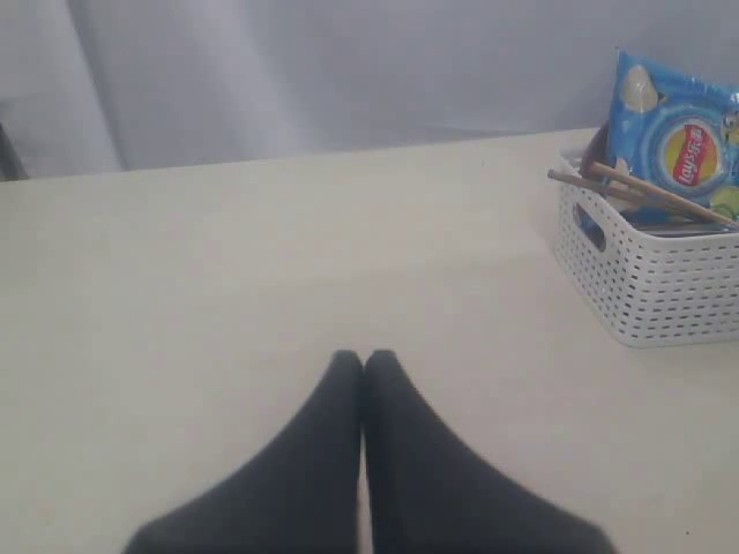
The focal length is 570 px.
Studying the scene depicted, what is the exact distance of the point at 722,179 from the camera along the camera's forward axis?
37.1cm

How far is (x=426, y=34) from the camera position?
2.205 feet

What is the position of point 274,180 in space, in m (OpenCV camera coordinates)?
(-0.102, -0.078, 0.624)

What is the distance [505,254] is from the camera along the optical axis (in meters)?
0.48

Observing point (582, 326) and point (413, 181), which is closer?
point (582, 326)

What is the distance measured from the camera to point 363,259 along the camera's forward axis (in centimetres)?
48.9

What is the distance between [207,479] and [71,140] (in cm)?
52.7

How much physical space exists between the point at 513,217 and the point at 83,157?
521 millimetres

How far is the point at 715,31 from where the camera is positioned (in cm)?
68.8

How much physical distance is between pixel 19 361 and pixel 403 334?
0.27m

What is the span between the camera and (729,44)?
0.70 m

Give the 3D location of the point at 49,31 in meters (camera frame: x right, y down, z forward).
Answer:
(-0.347, -0.240, 0.626)

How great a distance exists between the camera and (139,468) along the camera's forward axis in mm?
330

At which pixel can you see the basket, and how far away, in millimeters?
(647, 277), 353 millimeters

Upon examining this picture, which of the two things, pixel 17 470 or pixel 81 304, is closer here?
pixel 17 470

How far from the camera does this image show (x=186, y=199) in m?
0.60

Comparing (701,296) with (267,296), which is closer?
(701,296)

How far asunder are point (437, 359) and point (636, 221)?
16.7 cm
